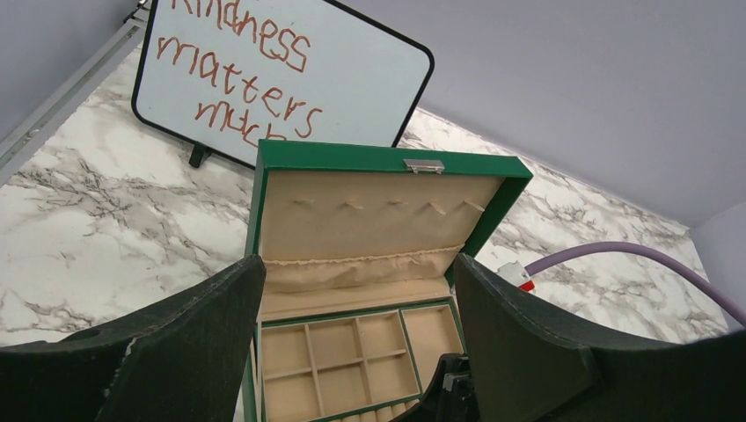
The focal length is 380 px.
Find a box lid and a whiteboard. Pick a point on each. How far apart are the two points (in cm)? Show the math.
Box lid: at (369, 213), depth ~ 32.0 cm
Whiteboard: at (262, 69), depth ~ 42.1 cm
Gap across the image ~ 20.0 cm
Depth gap = 42.1 - 32.0 = 10.1 cm
Straight-line distance = sqrt(gap across the image**2 + depth gap**2) = sqrt(20.0**2 + 10.1**2) = 22.4 cm
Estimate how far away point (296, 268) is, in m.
0.334
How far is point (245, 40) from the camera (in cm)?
41.0
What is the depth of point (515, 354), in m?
0.085
